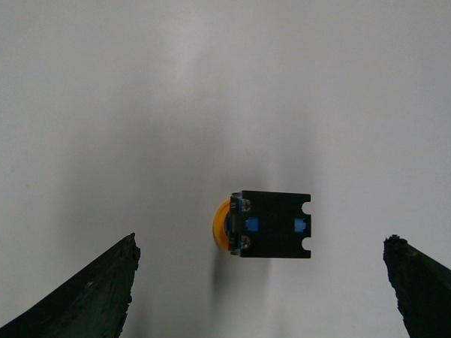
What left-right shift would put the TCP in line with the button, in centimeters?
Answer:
right by 1.0 cm
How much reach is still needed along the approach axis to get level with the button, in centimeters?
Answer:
about 2.9 cm
